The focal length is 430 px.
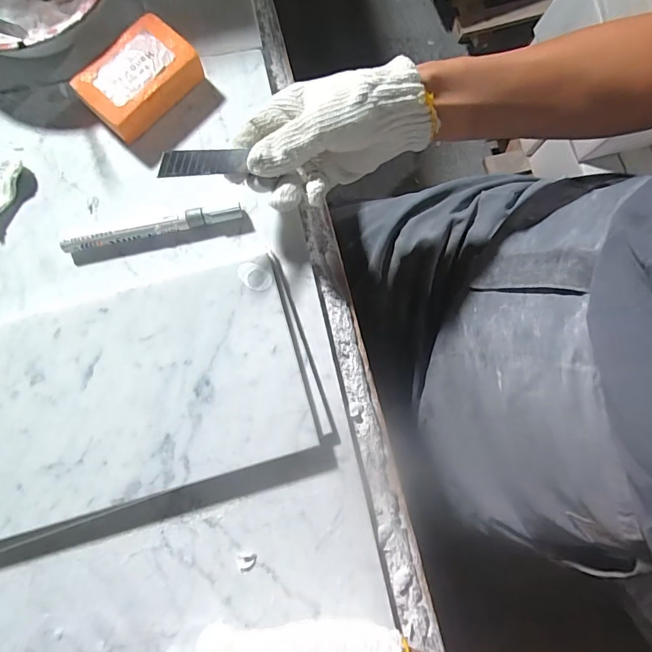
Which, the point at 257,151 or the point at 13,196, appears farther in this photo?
the point at 13,196

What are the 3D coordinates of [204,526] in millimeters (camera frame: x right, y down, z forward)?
(-90, 147, 318)

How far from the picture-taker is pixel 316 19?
52.90 inches

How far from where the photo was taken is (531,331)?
0.314 meters

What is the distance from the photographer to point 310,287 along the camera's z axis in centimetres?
35.1

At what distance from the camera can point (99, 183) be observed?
0.353 m

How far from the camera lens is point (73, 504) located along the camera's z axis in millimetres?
298

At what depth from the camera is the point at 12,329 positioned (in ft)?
1.035

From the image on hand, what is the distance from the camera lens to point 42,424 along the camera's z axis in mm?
305

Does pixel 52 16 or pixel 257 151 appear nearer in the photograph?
pixel 257 151

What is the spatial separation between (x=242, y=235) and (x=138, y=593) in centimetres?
28.0

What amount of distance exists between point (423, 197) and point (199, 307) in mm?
266

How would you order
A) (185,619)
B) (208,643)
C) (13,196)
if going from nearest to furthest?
(208,643) → (185,619) → (13,196)

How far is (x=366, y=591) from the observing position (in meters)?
0.314

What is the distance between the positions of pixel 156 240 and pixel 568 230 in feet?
1.053

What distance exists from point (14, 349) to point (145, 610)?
0.699 feet

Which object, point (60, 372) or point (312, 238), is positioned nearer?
point (60, 372)

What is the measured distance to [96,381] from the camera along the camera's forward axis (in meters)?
0.310

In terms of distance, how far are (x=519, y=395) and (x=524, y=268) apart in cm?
9.6

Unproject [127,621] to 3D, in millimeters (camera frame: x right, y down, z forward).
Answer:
(-143, 212, 311)

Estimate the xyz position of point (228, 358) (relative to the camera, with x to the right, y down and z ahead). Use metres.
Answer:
(-0.073, 0.024, 0.317)

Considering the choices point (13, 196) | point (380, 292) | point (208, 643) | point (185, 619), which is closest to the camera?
point (208, 643)

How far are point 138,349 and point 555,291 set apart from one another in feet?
0.992
